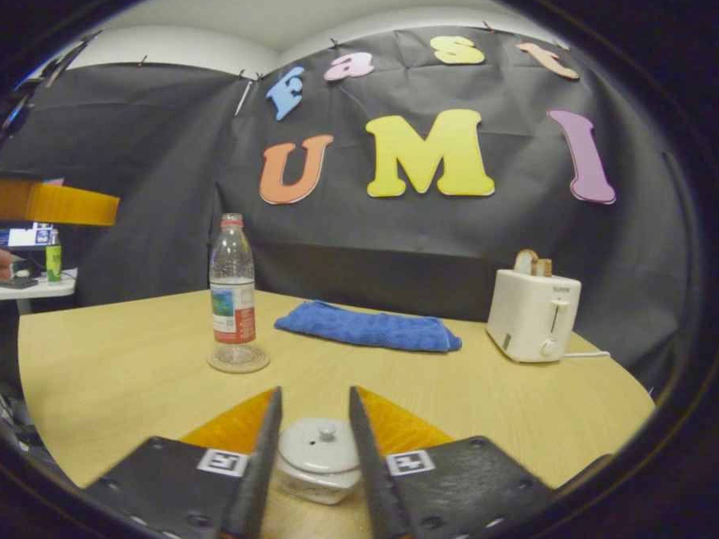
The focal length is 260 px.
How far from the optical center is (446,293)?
2.365 feet

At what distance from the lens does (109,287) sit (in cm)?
80.8

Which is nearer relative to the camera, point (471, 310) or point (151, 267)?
point (471, 310)

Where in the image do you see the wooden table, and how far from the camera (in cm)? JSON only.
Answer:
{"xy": [125, 383], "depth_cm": 18.6}

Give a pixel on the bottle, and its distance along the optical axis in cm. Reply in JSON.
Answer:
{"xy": [233, 291], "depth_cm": 31.2}

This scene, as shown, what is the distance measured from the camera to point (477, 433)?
0.189 m

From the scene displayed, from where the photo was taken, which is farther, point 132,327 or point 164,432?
point 132,327

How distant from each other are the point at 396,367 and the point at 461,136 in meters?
0.729

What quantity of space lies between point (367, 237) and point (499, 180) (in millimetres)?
461

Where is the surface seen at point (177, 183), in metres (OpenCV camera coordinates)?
(-0.896, -0.543, 1.052)

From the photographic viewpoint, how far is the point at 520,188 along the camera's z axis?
58.1 centimetres

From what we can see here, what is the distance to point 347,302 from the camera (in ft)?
2.932

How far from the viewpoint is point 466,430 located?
0.194 metres

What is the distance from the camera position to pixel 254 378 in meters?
0.278

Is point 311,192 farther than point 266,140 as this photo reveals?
No

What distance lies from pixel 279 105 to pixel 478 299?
1.354m

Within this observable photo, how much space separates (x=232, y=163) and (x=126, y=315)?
1109 millimetres

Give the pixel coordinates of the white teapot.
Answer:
[320, 458]

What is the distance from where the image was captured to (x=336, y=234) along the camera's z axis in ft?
2.954

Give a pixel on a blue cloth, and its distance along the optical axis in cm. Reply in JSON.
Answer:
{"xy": [367, 329], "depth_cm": 47.3}

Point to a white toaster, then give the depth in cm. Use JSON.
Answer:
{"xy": [536, 315], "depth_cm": 37.2}

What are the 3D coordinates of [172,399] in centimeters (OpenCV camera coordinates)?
(-19.1, 15.3, 19.0)
